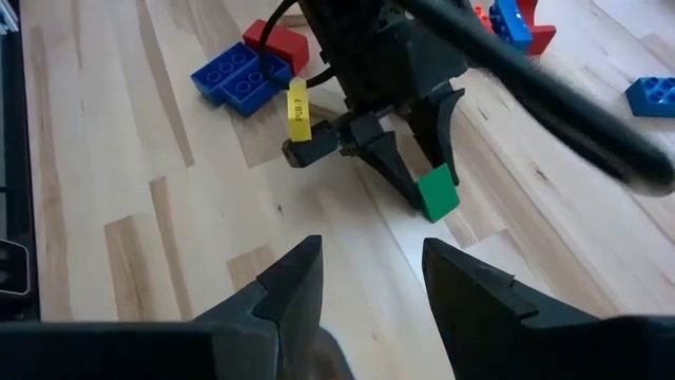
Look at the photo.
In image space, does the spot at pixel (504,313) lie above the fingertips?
No.
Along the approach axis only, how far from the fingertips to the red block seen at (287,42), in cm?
About 27.5 cm, forward only.
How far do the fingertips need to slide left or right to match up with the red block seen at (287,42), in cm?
Estimate: 6.9 cm left.
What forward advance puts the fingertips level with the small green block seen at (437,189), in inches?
6.6 in.
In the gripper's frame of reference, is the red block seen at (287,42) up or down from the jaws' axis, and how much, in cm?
The TCP, moving up or down in the gripper's frame to center on the red block seen at (287,42), needs to go 7.5 cm up.
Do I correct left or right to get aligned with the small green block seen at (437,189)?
Right, as far as I can tell.
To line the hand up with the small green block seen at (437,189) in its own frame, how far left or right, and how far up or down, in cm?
The gripper should go 6.4 cm right and 4.1 cm down.
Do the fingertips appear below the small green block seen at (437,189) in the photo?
Yes.
